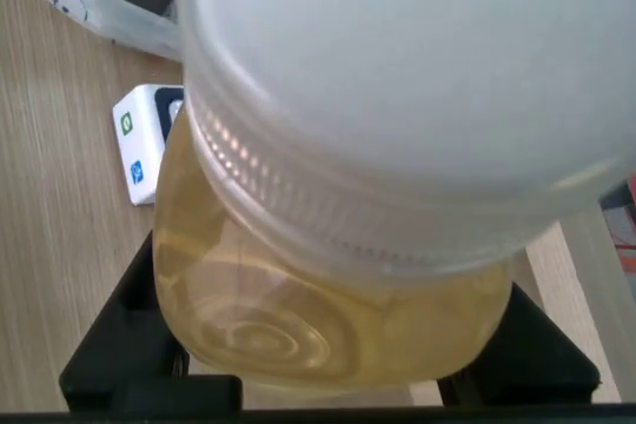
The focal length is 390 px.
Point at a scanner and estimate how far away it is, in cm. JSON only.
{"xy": [146, 140], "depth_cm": 32.5}
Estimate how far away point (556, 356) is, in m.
0.07
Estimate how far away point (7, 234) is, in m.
0.28
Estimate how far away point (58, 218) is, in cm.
31.0
